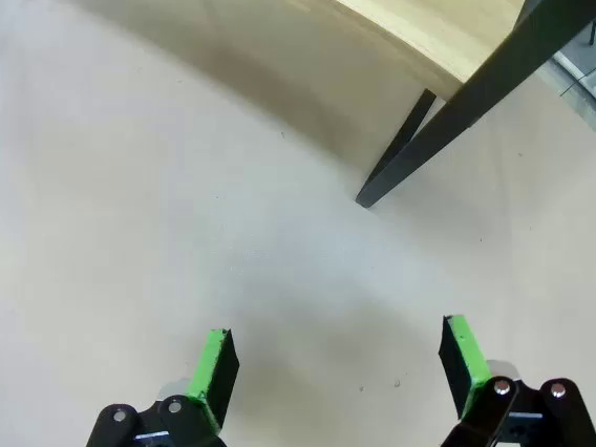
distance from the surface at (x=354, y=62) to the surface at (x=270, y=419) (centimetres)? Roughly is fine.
24
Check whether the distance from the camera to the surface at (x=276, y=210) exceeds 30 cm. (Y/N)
N
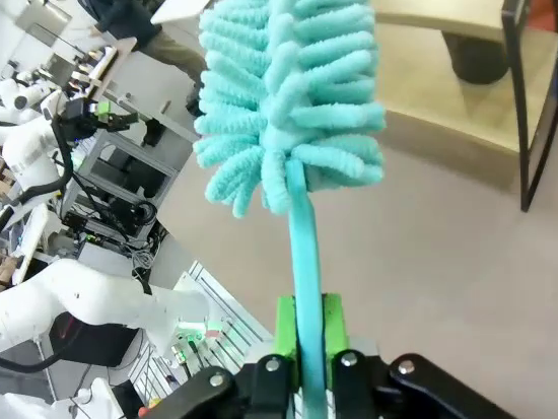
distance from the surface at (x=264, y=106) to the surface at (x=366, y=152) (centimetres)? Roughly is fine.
4
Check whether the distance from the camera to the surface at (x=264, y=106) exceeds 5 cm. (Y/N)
Y
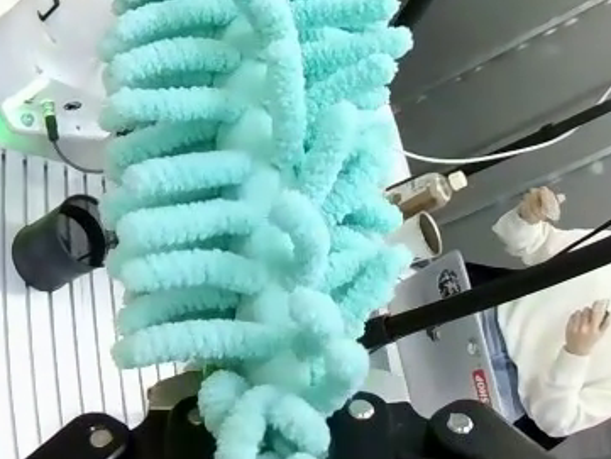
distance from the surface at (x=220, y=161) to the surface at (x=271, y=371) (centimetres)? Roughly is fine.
4
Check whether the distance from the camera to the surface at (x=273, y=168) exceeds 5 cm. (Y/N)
Y
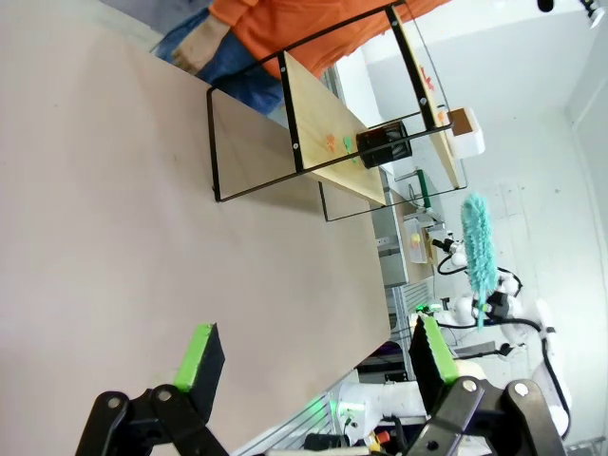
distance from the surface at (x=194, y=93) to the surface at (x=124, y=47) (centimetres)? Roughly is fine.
15
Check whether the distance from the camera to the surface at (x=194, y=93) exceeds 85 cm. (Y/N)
N
